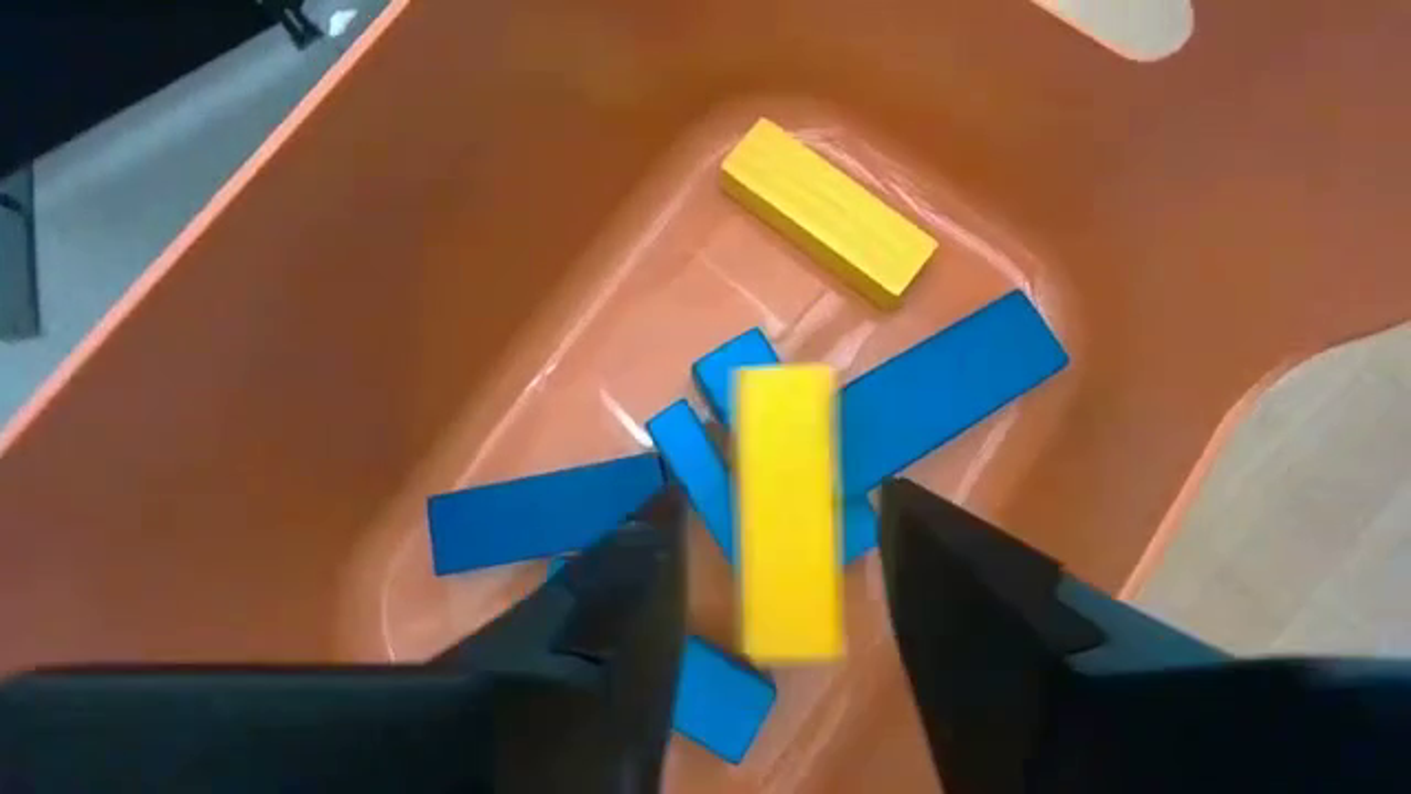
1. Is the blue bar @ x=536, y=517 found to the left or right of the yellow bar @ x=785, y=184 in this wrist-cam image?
left
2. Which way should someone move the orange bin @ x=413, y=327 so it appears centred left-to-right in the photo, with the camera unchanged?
right
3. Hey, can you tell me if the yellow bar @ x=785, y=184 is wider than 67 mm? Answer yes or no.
no
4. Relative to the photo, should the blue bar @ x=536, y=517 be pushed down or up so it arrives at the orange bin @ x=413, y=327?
up
